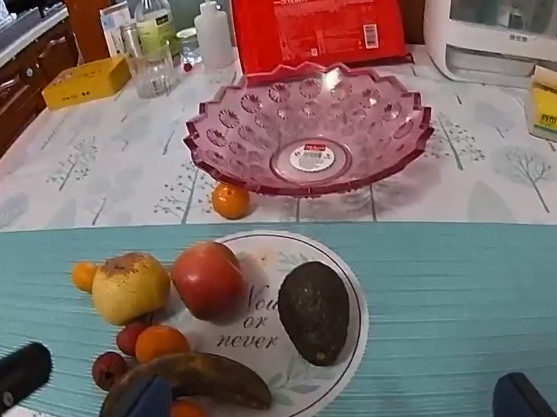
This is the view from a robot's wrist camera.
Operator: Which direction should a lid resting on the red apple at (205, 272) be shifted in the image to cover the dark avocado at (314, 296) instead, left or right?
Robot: Right.
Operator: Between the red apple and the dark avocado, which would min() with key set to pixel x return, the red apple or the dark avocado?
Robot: The red apple.
